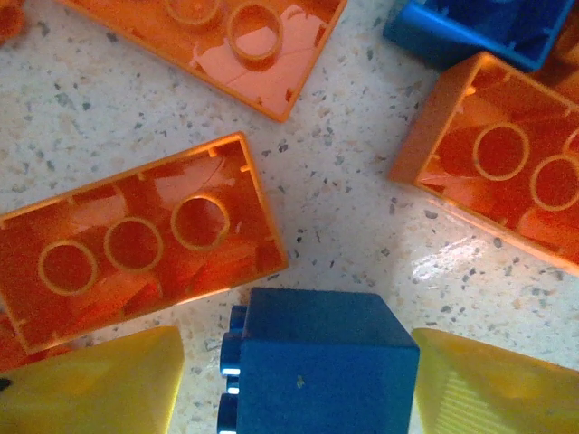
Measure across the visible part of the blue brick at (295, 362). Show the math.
Real size ≈ 4.4 cm
Endpoints: (220, 359), (417, 369)
Apparent size = √((417 − 220)² + (369 − 359)²) = 197 px
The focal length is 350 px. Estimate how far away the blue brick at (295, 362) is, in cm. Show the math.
Depth = focal length × real size ÷ apparent size = 350 × 4.4 ÷ 197 = 7.8 cm
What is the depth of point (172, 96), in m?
0.094
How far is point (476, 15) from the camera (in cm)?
8.2
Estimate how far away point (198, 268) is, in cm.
9.5
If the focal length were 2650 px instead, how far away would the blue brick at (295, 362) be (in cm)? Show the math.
Depth = focal length × real size ÷ apparent size = 2650 × 4.4 ÷ 197 = 59.2 cm
